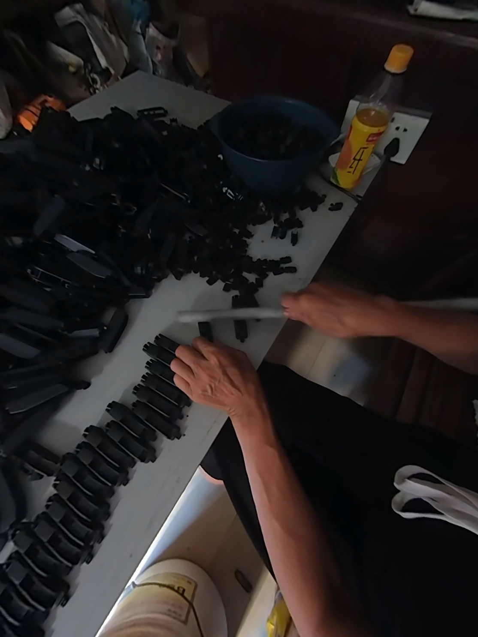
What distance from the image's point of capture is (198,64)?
1867 mm

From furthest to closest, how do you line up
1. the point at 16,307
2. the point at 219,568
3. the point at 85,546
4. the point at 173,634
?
the point at 219,568
the point at 173,634
the point at 16,307
the point at 85,546

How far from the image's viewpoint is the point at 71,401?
0.332m

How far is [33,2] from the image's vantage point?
1.209m

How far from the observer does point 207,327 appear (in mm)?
365

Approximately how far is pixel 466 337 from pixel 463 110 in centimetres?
49.3

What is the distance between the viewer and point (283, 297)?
337mm

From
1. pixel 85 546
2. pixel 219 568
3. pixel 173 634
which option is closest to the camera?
pixel 85 546

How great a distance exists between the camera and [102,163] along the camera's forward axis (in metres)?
0.372

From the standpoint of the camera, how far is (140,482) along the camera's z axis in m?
0.294

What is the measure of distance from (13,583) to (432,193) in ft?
3.342

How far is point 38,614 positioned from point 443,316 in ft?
1.754

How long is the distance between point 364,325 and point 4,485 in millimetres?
458

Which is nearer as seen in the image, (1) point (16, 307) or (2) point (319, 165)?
(1) point (16, 307)

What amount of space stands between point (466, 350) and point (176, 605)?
2.338 feet

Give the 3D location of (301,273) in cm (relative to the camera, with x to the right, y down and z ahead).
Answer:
(11.1, -8.0, 42.8)

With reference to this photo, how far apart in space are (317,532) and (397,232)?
80.5cm

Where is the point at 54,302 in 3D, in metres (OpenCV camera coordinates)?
(-0.270, -0.024, 0.350)

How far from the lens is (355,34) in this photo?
45.8 cm

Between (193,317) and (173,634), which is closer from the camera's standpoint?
(193,317)

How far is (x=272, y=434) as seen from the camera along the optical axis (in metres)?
0.288

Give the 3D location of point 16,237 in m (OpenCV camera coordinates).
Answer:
(-0.313, -0.114, 0.337)

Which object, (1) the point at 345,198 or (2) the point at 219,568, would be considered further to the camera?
(2) the point at 219,568
